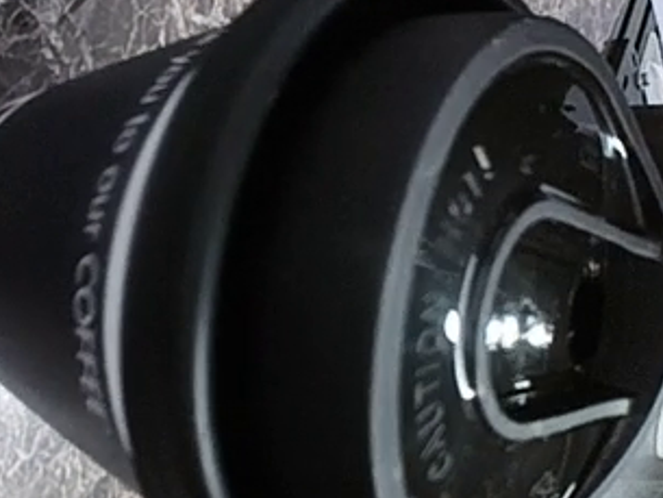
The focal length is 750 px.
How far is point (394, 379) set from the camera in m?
0.064

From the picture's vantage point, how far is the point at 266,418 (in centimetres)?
6.8

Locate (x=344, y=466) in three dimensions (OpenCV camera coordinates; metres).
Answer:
(0.001, 0.019, 0.065)

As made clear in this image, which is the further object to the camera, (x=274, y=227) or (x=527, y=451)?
(x=527, y=451)

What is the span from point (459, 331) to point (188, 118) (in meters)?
0.034

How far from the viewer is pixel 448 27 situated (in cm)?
7.5

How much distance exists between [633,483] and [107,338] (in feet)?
2.034

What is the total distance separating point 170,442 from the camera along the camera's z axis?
6.6cm

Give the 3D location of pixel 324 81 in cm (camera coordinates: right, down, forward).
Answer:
(-0.1, -1.6, 7.2)

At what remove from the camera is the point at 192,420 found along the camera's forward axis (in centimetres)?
6.5

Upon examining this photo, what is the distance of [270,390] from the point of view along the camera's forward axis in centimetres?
6.7

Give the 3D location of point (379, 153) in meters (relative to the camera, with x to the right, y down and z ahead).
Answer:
(0.004, -0.008, 0.066)

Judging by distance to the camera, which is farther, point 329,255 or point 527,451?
point 527,451

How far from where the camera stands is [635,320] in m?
0.101

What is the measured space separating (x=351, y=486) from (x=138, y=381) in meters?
0.022

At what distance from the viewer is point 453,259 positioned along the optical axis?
7.3 cm

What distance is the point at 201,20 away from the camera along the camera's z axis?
201mm

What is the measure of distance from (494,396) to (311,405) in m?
0.025

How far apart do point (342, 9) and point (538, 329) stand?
1.73 inches
